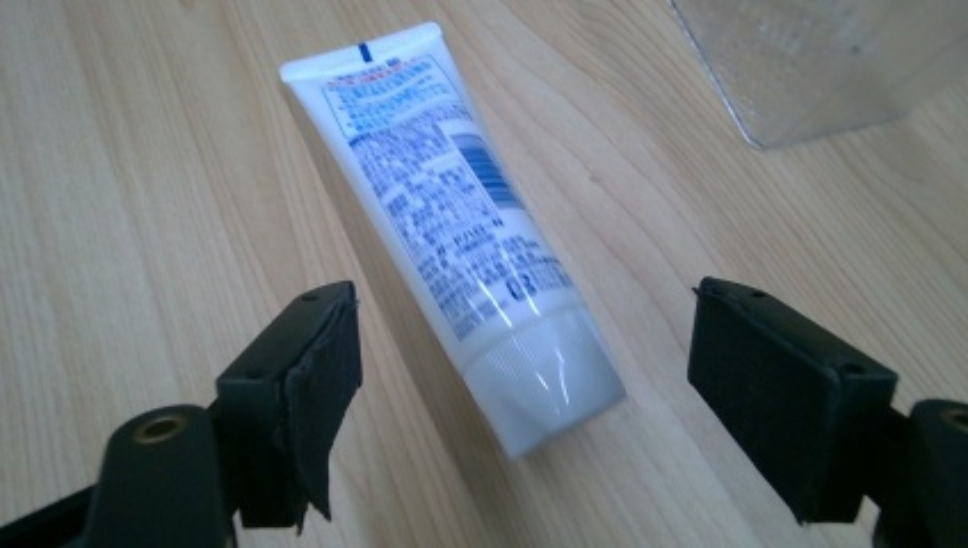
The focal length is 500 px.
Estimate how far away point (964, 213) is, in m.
0.190
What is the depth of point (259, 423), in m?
0.064
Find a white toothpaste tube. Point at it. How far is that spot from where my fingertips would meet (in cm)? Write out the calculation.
Where the fingertips would meet: at (522, 302), depth ≈ 11.2 cm
White toothpaste tube: at (382, 94), depth ≈ 16.9 cm
Ahead = object depth − fingertip depth = 16.9 − 11.2 = 5.7 cm
Right of the fingertips ≈ -4.3 cm
Down from the fingertips ≈ -6.8 cm
Straight-line distance = √(ahead² + right² + down²) = √(5.7² + (-4.3)² + (-6.8)²) = 9.9 cm
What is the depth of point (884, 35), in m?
0.137
